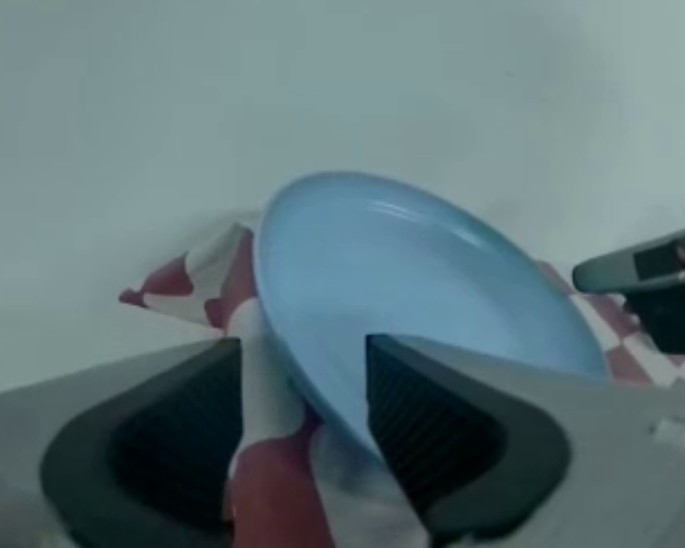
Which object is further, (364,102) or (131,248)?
(131,248)

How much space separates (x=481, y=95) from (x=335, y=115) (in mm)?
181

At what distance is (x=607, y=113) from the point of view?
0.449 m

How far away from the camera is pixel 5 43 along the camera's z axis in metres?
0.149

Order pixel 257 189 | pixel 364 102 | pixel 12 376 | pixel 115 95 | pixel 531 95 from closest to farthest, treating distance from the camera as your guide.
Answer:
pixel 115 95
pixel 364 102
pixel 257 189
pixel 531 95
pixel 12 376

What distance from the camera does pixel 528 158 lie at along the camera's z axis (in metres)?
0.446

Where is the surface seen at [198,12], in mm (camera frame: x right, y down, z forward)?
(-111, -199, 194)

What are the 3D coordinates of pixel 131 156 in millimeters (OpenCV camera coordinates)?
(-195, -99, 261)

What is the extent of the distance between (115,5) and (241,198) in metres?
0.217

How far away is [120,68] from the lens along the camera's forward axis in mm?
203

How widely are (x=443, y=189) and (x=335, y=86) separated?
0.209 meters

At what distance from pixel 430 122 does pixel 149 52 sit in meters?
0.293

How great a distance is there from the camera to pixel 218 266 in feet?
0.820

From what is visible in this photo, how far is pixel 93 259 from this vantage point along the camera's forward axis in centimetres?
33.0

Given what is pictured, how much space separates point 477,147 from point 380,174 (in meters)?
0.136

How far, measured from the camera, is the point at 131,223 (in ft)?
1.027

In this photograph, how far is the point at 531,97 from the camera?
370mm

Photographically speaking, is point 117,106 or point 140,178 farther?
point 140,178

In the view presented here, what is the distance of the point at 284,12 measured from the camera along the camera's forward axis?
21.6cm

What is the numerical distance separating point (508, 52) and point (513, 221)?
28.4cm

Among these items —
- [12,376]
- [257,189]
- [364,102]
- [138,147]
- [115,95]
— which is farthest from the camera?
[12,376]

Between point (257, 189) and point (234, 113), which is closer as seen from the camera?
point (234, 113)

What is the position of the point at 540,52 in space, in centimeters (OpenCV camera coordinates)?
(25.2, -24.6, 32.7)
